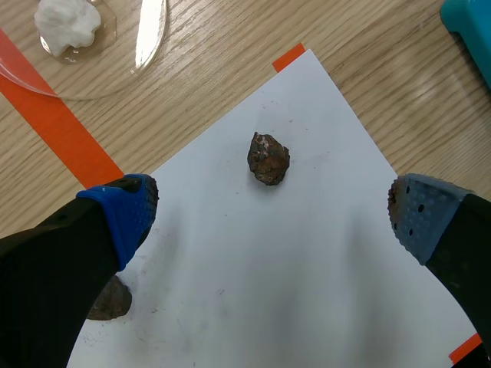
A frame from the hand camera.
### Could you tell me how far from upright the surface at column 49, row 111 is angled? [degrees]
90 deg

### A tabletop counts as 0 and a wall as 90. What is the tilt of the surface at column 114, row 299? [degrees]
55 deg

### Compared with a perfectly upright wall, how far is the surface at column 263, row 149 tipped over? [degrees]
61 deg

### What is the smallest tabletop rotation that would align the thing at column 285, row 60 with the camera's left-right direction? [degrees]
37 deg

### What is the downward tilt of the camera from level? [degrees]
82 deg

